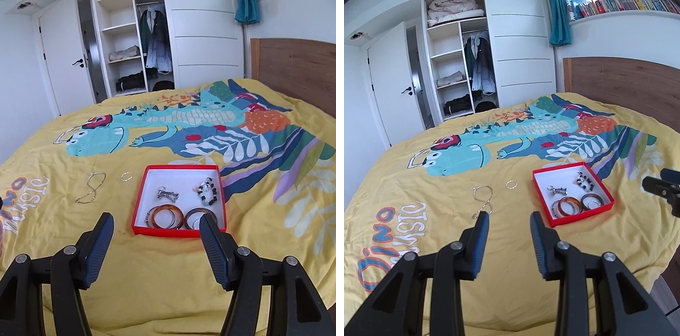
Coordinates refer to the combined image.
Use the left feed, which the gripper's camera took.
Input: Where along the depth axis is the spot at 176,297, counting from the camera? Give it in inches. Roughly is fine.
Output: 10
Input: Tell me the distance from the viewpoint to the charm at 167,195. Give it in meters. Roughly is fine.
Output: 0.45
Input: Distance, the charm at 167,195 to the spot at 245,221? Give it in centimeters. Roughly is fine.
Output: 21
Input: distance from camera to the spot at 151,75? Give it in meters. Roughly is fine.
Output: 1.64
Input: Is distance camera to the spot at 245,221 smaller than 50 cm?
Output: Yes.
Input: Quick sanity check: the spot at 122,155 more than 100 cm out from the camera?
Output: No.
